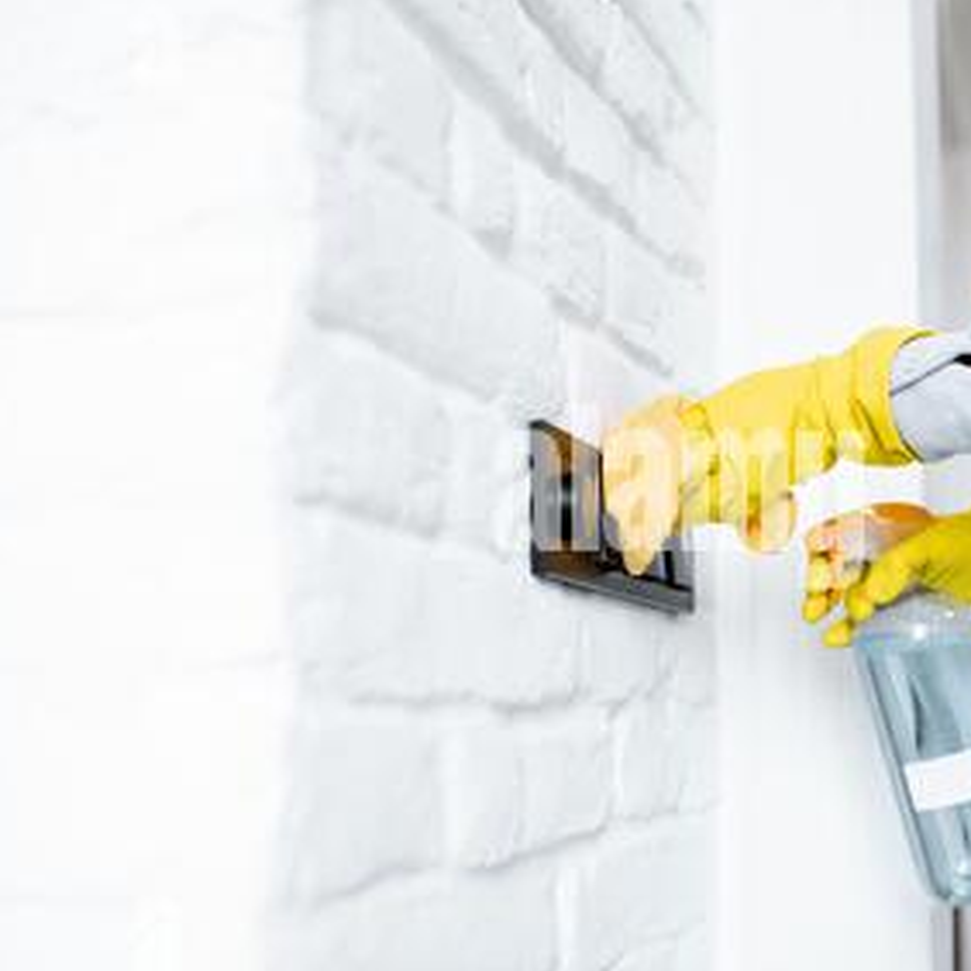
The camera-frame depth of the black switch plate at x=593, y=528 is 5 feet.
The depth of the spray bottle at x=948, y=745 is 5 feet.
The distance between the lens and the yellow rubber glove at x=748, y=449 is 5 feet.
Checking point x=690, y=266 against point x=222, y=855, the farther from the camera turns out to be point x=690, y=266.
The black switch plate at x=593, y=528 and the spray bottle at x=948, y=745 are 1 foot apart.
